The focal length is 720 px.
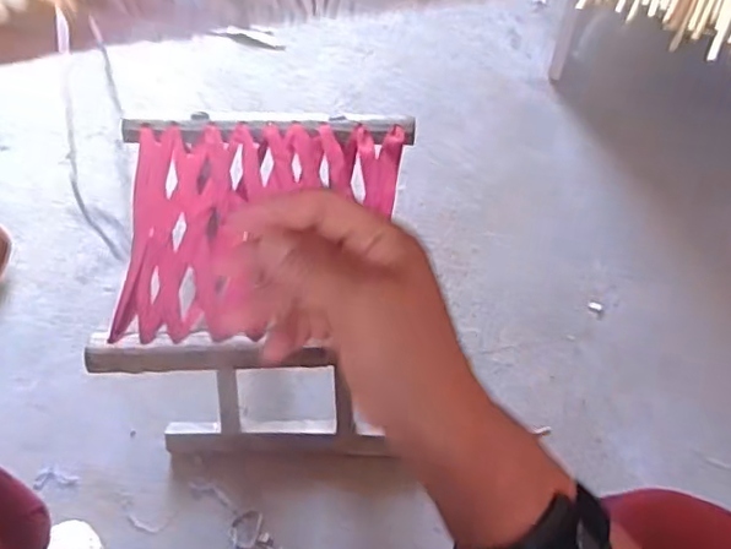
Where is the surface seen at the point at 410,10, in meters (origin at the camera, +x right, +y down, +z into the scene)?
(0.074, -0.437, 1.185)

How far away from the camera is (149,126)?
27.62 inches

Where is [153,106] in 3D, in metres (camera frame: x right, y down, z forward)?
(-0.319, -0.254, 1.082)

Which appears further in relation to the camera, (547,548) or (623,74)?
(623,74)

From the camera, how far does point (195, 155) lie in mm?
686

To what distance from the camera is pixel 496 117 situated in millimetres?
1099

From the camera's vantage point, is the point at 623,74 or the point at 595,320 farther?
the point at 623,74

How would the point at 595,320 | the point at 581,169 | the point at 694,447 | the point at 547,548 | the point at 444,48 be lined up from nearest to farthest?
the point at 547,548 → the point at 694,447 → the point at 595,320 → the point at 581,169 → the point at 444,48

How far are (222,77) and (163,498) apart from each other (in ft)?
2.103

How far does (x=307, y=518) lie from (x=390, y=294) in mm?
654

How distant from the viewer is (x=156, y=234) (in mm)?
652

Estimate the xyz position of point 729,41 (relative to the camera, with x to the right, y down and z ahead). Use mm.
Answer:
(414, -266, 817)

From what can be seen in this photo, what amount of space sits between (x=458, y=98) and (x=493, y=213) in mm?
217

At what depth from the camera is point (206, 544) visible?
806 mm

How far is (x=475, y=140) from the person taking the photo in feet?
3.541

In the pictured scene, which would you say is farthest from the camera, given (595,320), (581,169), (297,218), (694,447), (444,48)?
(444,48)

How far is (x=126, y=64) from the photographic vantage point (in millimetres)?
1101

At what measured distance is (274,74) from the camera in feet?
3.722

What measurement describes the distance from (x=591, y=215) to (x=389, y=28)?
0.453 m

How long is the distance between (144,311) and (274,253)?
1.105ft

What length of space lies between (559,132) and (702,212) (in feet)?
0.785

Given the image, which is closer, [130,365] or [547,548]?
[547,548]

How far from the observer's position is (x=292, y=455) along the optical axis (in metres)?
0.876
